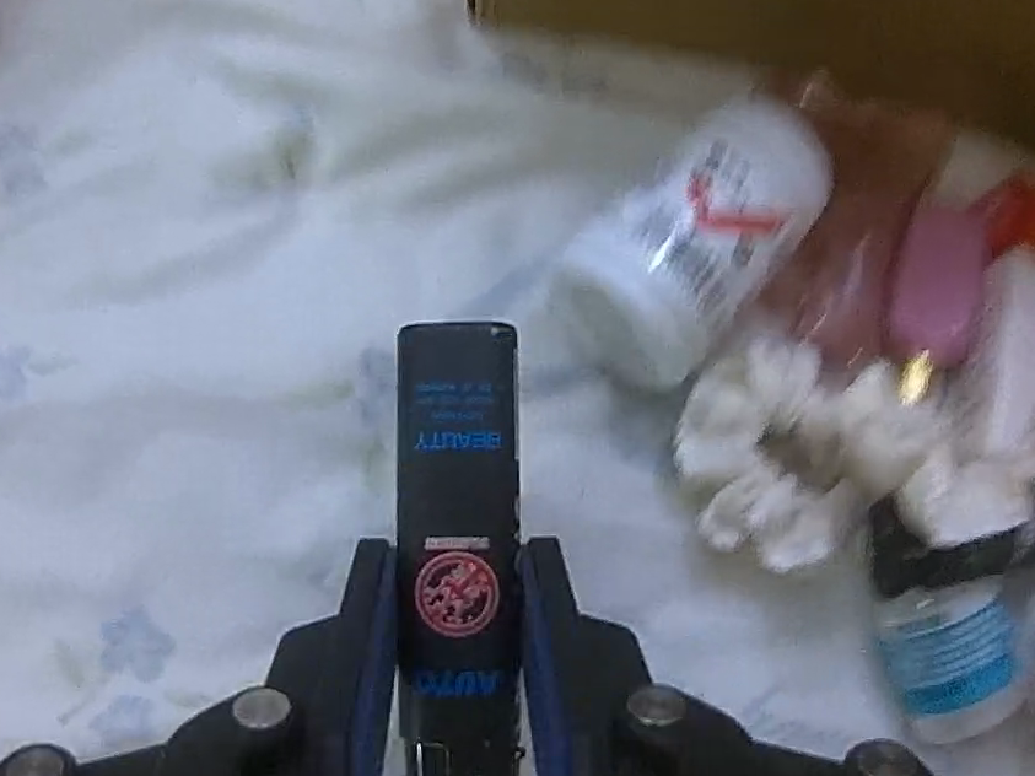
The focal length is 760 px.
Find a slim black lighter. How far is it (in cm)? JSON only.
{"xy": [456, 371], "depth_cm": 12.2}
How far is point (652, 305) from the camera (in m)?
0.13
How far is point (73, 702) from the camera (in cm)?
12.8
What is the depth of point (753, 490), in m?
0.14
